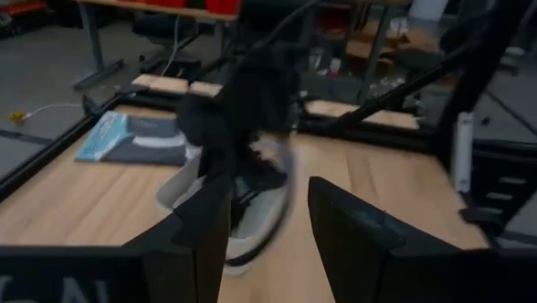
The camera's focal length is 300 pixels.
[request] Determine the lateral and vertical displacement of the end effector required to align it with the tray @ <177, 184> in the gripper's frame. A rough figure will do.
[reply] 11 cm left / 13 cm down.
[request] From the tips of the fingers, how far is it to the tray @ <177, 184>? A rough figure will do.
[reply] 31 cm.
